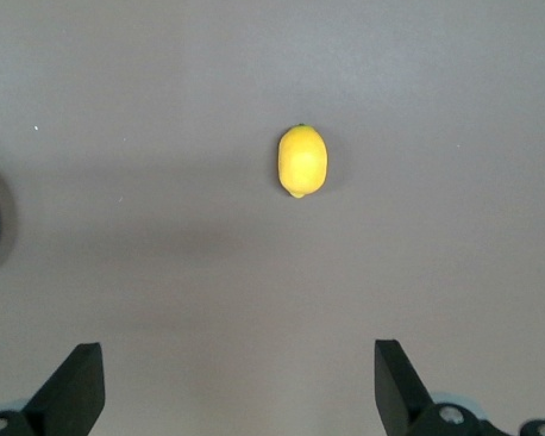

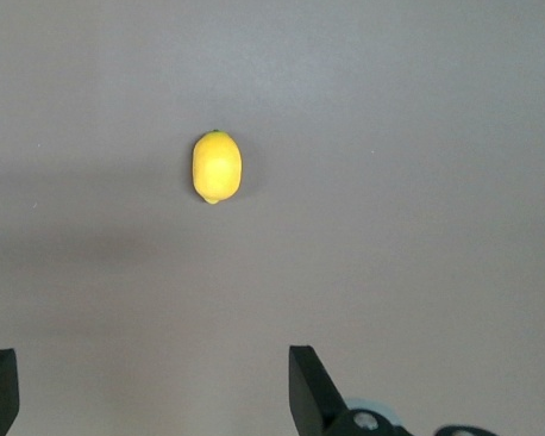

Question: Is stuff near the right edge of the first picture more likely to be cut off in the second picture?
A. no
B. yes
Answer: A

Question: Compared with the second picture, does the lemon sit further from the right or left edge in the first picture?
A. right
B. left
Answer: B

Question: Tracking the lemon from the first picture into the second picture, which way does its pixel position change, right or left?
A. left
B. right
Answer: A

